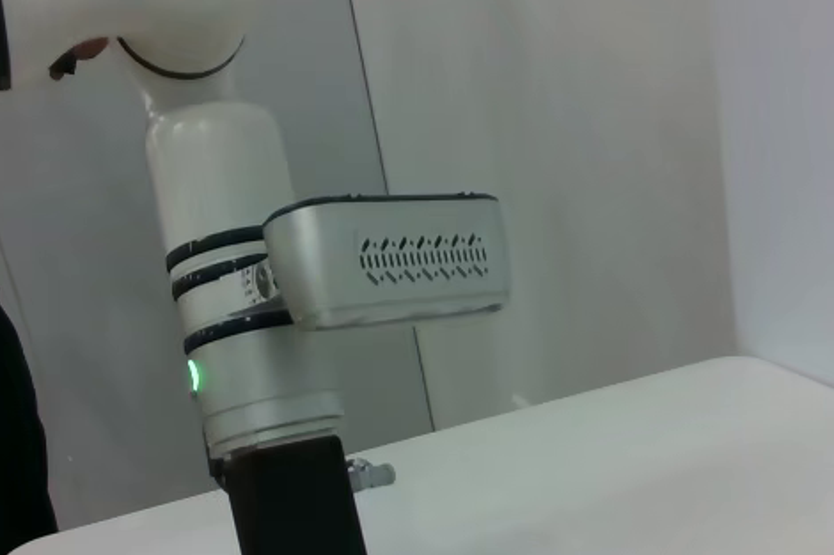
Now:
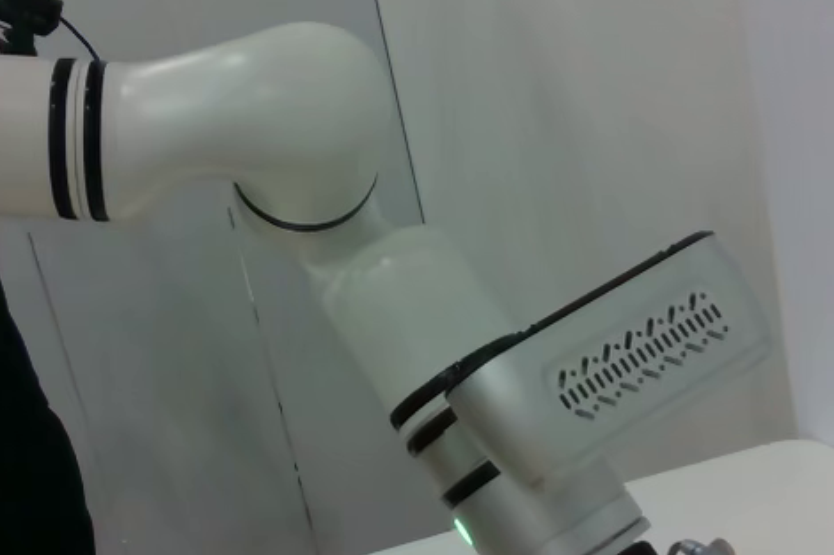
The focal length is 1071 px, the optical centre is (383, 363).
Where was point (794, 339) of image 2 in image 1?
[738, 256]
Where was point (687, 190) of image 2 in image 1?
[640, 107]
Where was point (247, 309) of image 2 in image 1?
hidden
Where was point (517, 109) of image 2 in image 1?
[472, 21]
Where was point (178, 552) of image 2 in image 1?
[125, 469]
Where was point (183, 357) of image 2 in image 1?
[130, 272]
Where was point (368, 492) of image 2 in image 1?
hidden
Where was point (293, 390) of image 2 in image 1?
hidden
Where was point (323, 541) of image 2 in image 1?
hidden
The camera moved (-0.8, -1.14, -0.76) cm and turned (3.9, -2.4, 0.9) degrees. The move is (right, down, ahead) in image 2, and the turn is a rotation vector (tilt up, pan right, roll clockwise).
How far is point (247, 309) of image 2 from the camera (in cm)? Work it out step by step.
Match in image 1: hidden, so can't triangulate
Estimated depth ≈ 191.5 cm
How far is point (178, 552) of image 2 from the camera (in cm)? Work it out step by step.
Match in image 1: (125, 469)
Lens distortion: small
Corrected for the turn = (125, 469) rotated by (-3.9, 2.4, -0.9) degrees = (172, 546)
Parallax in x = 172 - 178 = -6 px, too small to triangulate
Estimated depth ≈ 198.3 cm
